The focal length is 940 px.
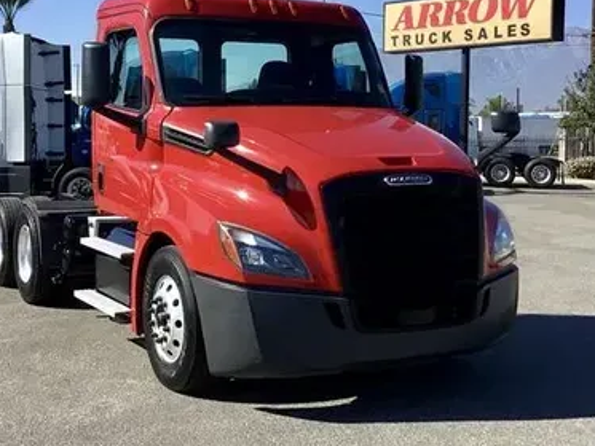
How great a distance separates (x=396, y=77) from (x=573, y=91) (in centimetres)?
3073

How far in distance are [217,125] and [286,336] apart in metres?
1.32

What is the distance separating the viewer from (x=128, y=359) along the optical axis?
6.79 metres

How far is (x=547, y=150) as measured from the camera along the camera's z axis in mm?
53523

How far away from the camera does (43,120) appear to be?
719 inches

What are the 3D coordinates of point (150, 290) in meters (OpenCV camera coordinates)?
(-0.96, 0.44, 6.13)

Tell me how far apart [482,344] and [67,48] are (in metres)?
14.8

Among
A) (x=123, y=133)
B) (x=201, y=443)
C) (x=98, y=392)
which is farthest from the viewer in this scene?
(x=123, y=133)

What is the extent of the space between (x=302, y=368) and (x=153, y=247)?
143 cm

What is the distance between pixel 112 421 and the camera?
5.40 meters

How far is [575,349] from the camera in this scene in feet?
24.1

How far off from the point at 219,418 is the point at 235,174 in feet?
4.69

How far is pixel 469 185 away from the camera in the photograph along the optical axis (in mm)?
5763

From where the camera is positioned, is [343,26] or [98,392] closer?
[98,392]

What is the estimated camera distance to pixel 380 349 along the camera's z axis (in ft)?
17.9

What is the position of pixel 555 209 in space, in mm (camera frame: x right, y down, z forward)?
(5880, -320, 21592)

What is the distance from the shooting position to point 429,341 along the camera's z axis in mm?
5605

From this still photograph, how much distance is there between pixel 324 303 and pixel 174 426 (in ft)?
3.56

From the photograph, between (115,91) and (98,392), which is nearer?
(98,392)

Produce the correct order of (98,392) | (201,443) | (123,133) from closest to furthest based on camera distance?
(201,443)
(98,392)
(123,133)

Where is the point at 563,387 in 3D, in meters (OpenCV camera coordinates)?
(1.72, 1.06, 6.23)

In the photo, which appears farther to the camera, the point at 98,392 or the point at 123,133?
the point at 123,133

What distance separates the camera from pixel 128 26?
7.02 meters
